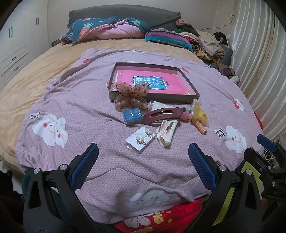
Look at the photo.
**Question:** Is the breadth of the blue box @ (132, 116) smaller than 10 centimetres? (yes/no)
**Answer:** yes

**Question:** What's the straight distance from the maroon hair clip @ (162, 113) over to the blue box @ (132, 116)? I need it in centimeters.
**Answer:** 7.7 centimetres

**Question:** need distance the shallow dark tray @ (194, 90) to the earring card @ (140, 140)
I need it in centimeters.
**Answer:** 28.4 centimetres

